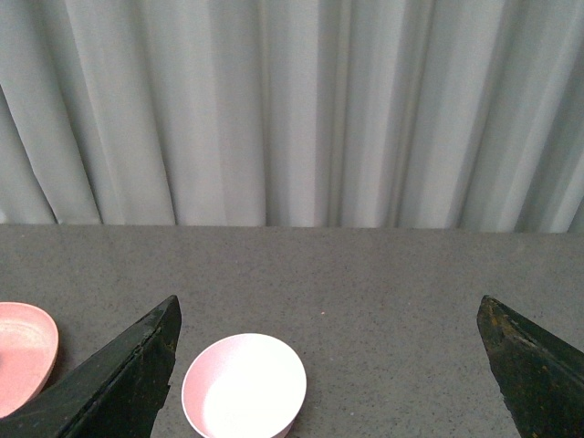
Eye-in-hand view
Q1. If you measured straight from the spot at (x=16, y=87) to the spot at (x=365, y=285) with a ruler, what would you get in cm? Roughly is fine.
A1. 61 cm

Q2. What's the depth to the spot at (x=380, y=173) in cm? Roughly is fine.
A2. 66 cm

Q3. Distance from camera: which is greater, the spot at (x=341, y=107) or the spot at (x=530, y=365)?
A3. the spot at (x=341, y=107)

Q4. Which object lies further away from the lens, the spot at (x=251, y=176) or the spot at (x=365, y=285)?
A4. the spot at (x=251, y=176)

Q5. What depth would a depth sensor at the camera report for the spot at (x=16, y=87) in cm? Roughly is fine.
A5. 55 cm

